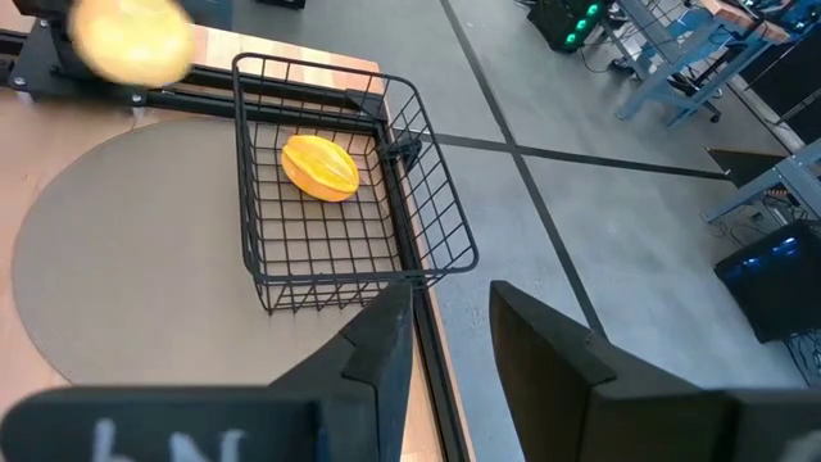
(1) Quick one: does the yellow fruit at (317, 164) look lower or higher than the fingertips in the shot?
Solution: higher
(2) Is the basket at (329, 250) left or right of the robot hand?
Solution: left
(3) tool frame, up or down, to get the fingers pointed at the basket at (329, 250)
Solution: down
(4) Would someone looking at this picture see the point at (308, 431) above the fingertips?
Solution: no
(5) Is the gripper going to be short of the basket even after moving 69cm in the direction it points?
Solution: no
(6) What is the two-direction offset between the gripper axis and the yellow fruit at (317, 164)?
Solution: 12.4cm to the left; 4.7cm down
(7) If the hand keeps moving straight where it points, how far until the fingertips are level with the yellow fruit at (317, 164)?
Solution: about 40.7cm
